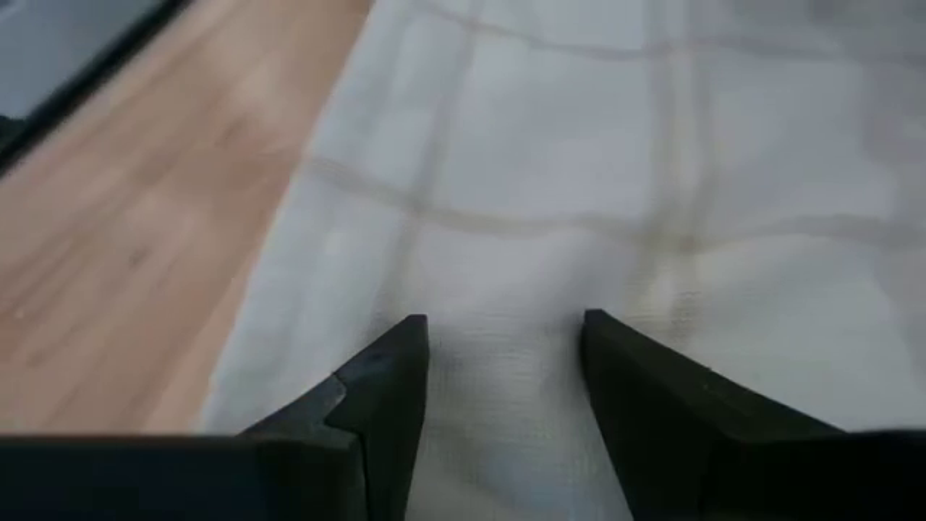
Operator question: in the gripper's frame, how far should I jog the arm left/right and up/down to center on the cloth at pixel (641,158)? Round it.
Move 4cm right and 4cm up.
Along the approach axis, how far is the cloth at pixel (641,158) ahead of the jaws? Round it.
4cm ahead.
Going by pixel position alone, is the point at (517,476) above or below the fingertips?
The point at (517,476) appears below the fingertips in the photo.
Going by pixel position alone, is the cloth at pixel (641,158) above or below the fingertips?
The cloth at pixel (641,158) appears above the fingertips in the shot.
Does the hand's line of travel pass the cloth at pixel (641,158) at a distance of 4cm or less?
no
